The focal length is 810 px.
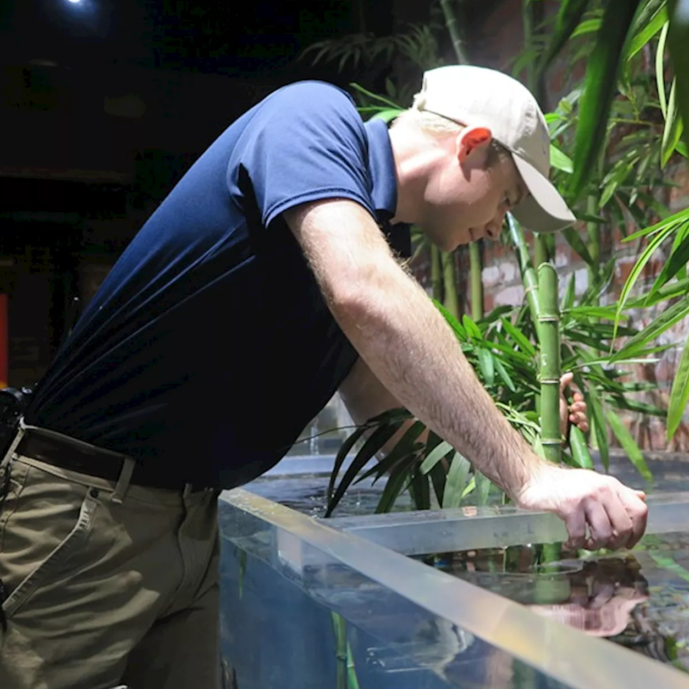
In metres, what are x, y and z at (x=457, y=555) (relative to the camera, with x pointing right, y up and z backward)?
(0.12, -0.22, -0.85)

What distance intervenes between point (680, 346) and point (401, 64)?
1.60 m

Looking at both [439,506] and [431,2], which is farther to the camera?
[431,2]

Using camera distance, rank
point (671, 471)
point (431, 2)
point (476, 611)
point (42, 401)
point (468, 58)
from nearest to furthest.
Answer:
point (476, 611), point (42, 401), point (671, 471), point (468, 58), point (431, 2)

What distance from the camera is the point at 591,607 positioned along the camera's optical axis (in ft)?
2.29

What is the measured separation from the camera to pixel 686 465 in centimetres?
156

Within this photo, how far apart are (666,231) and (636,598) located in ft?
1.59

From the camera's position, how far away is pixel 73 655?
85cm

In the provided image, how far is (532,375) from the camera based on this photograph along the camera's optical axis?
4.70 feet

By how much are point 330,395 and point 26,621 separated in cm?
43

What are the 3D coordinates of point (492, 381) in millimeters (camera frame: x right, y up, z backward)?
(248, -63, -1358)

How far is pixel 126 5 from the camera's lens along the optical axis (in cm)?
231

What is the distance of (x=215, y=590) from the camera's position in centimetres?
103

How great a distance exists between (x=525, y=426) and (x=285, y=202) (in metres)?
0.70

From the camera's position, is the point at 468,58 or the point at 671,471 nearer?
the point at 671,471

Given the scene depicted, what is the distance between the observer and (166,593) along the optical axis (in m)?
0.91

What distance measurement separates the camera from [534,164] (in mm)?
1025

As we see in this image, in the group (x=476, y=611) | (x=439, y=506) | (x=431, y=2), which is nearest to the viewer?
(x=476, y=611)

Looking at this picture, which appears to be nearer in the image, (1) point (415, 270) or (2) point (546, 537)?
(2) point (546, 537)

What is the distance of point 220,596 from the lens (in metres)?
1.17

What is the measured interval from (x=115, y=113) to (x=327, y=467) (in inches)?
52.3

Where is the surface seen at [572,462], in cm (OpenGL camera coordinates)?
(37, -19, -131)

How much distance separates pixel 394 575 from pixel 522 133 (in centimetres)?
58
